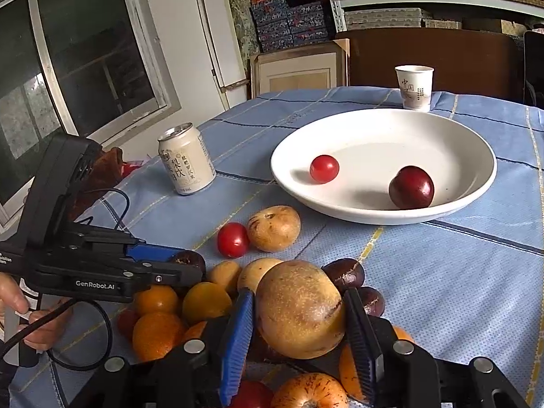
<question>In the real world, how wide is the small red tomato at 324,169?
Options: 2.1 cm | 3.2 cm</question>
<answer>3.2 cm</answer>
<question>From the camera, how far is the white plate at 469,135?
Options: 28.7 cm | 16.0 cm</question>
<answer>28.7 cm</answer>
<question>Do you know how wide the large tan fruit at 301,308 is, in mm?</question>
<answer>36 mm.</answer>
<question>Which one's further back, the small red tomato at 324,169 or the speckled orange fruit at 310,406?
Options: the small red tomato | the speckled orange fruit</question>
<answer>the small red tomato</answer>
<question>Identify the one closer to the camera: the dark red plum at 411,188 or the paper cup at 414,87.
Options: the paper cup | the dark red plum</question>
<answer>the dark red plum</answer>
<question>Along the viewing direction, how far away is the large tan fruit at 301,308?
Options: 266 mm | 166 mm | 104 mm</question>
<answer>104 mm</answer>
